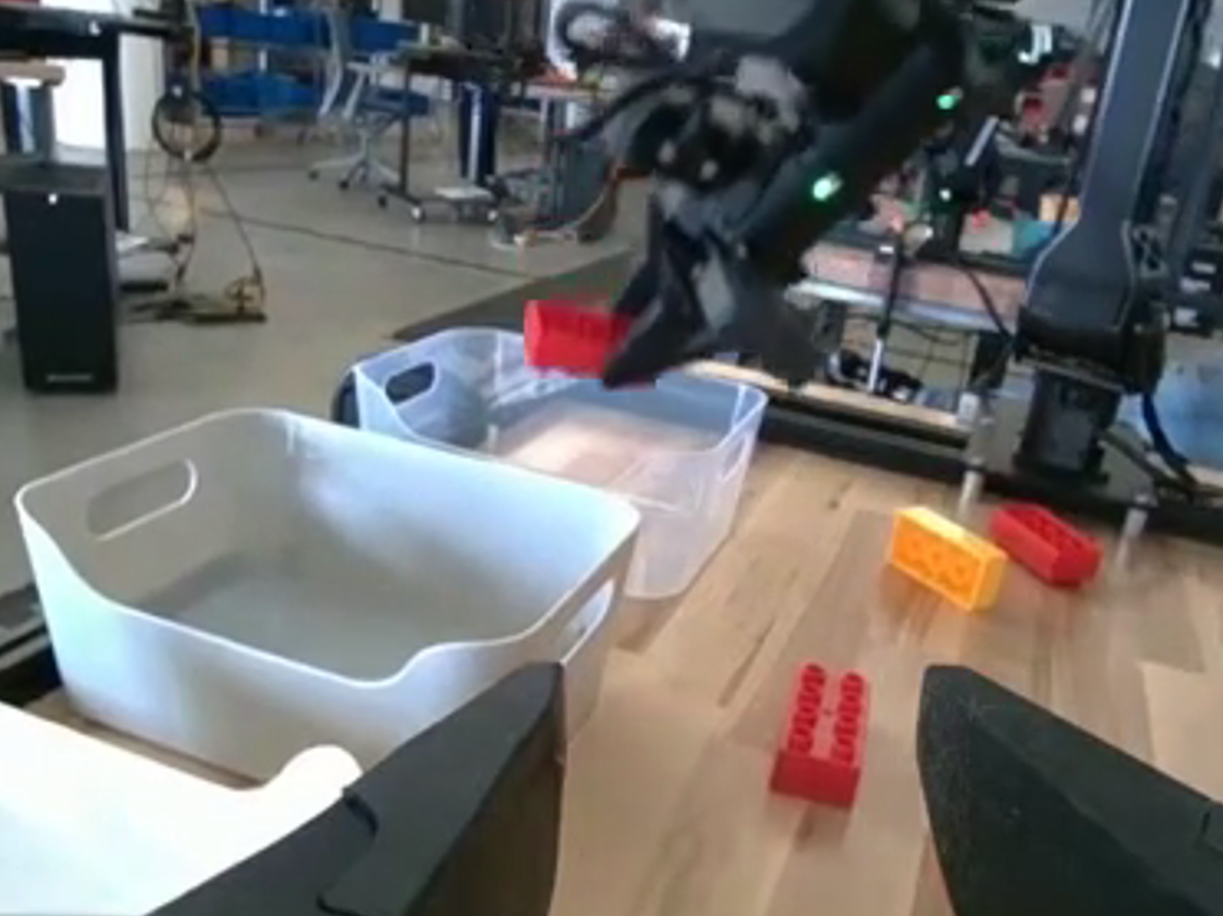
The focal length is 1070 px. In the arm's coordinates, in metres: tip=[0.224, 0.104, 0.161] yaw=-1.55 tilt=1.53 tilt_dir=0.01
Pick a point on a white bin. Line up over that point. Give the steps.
White bin: at (308, 574)
Spot straight below the gripper: below the image
Offset right in the image ≈ -0.153 m
Offset up in the image ≈ 0.344 m
Image right, in the arm's axes = (cos(yaw), sin(yaw)) = (cos(-1.55), sin(-1.55)) = (0.021, -1.000)
Image up, in the arm's axes = (-sin(yaw), cos(yaw)) = (1.000, 0.021)
Move = offset right × image right + offset up × image up = -0.153 × (0.021, -1.000) + 0.344 × (1.000, 0.021) = (0.341, 0.160) m
Target = tip + move = (0.224, 0.104) + (0.341, 0.160) = (0.565, 0.264) m
Length of the move = √(0.341² + 0.160²) = 0.377 m
Already lined up (within 0.02 m)? 0.377 ≥ 0.02, so no
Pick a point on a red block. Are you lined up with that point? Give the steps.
Red block: at (829, 716)
Spot straight below the gripper: below the image
Offset right in the image ≈ 0.073 m
Offset up in the image ≈ 0.264 m
Image right, in the arm's axes = (cos(yaw), sin(yaw)) = (cos(-1.55), sin(-1.55)) = (0.021, -1.000)
Image up, in the arm's axes = (-sin(yaw), cos(yaw)) = (1.000, 0.021)
Move = offset right × image right + offset up × image up = 0.073 × (0.021, -1.000) + 0.264 × (1.000, 0.021) = (0.266, -0.067) m
Target = tip + move = (0.224, 0.104) + (0.266, -0.067) = (0.490, 0.037) m
Length of the move = √(0.266² + (-0.067)²) = 0.274 m
Lined up (within 0.02 m)? 0.274 ≥ 0.02, so no
